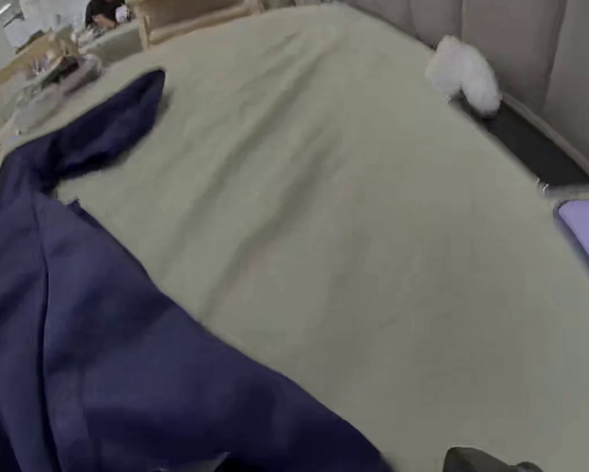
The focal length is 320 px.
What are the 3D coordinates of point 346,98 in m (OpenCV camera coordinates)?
(0.046, -0.134, 0.300)

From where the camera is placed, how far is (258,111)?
308 millimetres

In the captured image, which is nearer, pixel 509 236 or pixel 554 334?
pixel 554 334

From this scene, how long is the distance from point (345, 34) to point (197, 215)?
17.48 inches

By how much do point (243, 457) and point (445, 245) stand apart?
145mm

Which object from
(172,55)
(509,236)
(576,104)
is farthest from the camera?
(172,55)

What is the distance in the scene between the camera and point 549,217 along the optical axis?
16.7 cm

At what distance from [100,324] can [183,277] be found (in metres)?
0.055

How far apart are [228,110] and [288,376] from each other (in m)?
0.277

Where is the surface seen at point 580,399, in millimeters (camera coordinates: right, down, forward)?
(129, 67, 93)

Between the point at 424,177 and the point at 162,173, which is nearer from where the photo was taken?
the point at 424,177

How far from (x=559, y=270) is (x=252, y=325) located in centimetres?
17.1

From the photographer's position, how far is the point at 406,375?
123 millimetres

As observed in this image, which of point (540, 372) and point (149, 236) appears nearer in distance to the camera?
point (540, 372)

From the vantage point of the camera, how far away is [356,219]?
188 millimetres

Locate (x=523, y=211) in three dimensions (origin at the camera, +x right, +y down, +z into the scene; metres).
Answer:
(0.143, -0.023, 0.173)

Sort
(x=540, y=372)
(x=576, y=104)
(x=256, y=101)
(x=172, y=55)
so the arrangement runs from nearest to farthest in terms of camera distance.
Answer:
1. (x=540, y=372)
2. (x=576, y=104)
3. (x=256, y=101)
4. (x=172, y=55)

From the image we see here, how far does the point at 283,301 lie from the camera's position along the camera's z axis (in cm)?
15.9

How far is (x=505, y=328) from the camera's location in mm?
126

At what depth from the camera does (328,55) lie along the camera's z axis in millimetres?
405

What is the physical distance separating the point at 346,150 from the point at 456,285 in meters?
0.133

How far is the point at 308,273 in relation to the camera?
168mm

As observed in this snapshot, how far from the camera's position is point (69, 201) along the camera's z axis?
28.3 cm
